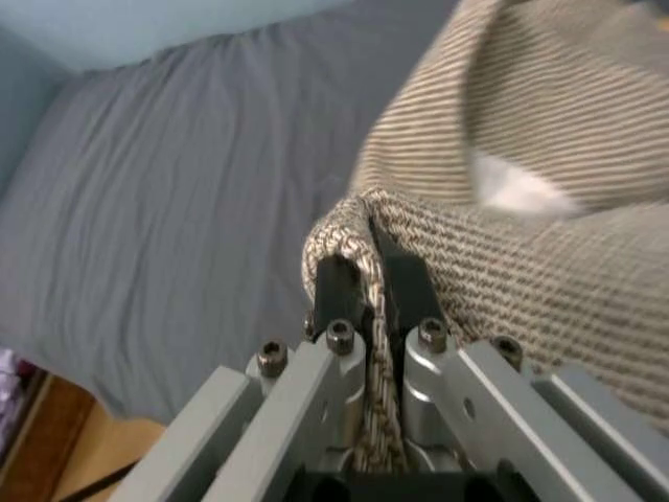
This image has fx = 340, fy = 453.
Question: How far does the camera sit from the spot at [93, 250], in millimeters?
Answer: 660

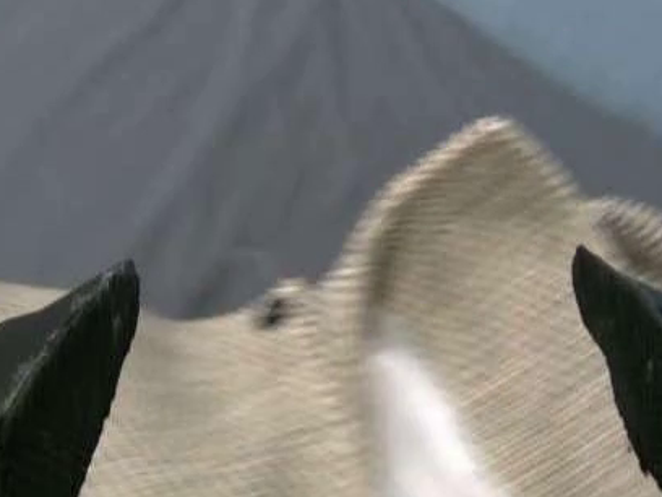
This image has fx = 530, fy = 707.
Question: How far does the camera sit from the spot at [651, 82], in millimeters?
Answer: 449

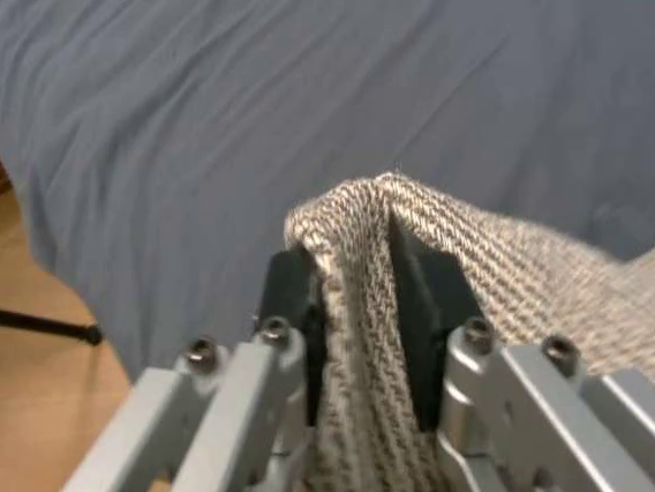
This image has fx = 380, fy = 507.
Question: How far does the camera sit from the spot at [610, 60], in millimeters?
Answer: 313

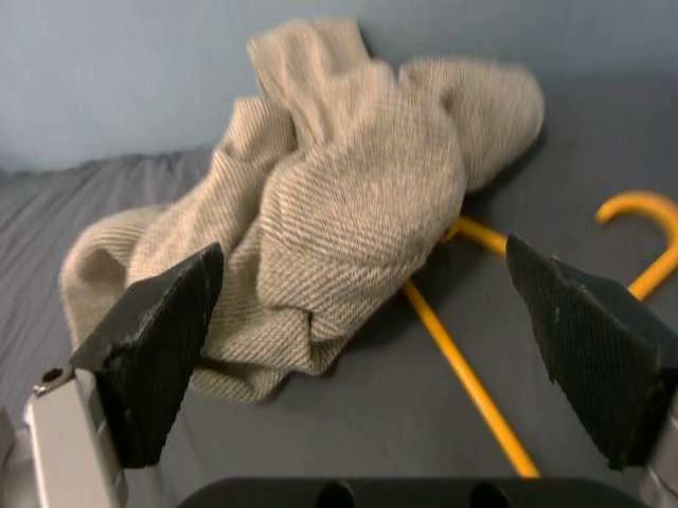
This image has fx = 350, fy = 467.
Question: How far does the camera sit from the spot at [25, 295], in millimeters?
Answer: 643

